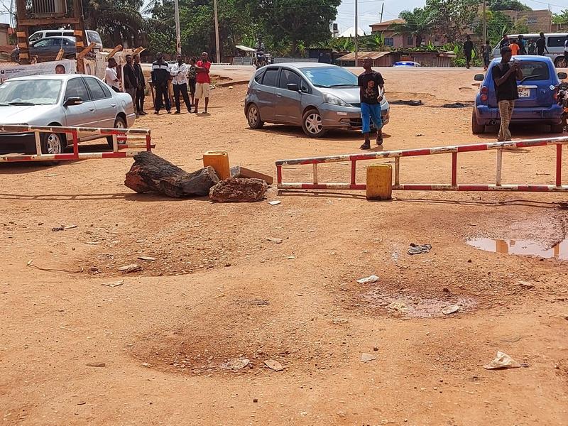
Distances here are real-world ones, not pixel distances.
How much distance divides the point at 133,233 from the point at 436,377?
4.58 meters

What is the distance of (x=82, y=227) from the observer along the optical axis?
8398 millimetres

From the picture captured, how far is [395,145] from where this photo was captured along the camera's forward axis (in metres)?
14.6

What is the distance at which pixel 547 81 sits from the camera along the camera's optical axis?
1473 centimetres

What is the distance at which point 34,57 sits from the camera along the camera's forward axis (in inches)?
1086

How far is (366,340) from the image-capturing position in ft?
16.2

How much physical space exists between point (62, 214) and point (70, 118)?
4.80 meters

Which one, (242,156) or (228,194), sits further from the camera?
(242,156)

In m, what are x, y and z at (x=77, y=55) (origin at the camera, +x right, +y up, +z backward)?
(-6.28, 4.77, -22.44)

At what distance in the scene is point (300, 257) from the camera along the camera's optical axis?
685cm

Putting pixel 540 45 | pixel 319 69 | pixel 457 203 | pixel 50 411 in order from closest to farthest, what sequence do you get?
pixel 50 411
pixel 457 203
pixel 319 69
pixel 540 45

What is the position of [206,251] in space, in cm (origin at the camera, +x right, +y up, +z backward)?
(-76, -38, -732)

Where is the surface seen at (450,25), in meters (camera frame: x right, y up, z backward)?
(17.55, 19.79, -77.94)

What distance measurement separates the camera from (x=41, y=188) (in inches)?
422

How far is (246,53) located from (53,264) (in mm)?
63976

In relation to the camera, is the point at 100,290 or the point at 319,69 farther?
the point at 319,69

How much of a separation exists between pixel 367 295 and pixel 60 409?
2.61m

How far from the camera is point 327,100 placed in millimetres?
15734

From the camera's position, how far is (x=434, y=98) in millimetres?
23016

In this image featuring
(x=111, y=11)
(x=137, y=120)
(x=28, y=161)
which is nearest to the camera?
(x=28, y=161)

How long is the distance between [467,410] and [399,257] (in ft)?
9.24

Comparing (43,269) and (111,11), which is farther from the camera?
(111,11)

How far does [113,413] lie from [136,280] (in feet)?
8.30
